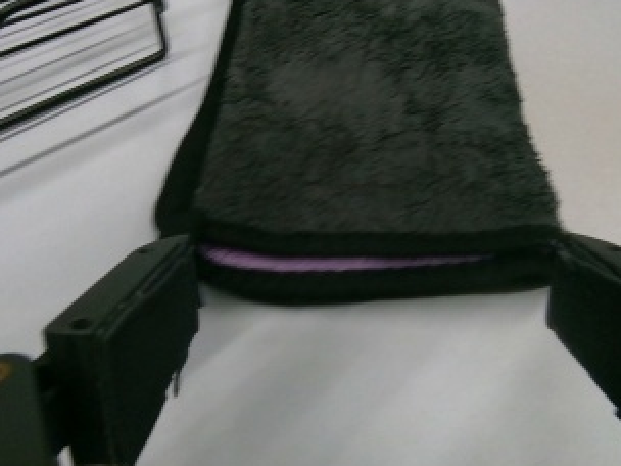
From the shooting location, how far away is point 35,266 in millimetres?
170

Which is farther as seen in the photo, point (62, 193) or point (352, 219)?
point (62, 193)

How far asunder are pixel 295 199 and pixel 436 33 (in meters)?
0.13

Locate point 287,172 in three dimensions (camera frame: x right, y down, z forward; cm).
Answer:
(-0.9, -2.3, 17.3)

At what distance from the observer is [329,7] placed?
23.2 cm

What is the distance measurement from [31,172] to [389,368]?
0.556ft

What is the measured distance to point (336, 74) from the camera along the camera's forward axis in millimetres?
204

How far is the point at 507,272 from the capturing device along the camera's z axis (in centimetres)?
15.5

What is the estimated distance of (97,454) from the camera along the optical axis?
68 mm

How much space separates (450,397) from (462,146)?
9.9 cm

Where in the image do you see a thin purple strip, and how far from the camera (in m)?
(333,262), 0.158 m

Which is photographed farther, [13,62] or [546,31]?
[546,31]

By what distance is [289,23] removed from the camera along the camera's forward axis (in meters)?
0.22

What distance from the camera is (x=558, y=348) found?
0.16 metres

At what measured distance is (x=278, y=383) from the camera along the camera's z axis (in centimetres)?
14.9

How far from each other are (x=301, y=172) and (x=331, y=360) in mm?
71

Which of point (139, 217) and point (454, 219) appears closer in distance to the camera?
point (454, 219)

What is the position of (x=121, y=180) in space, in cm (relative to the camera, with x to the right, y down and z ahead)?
(-8.1, -2.2, 19.3)
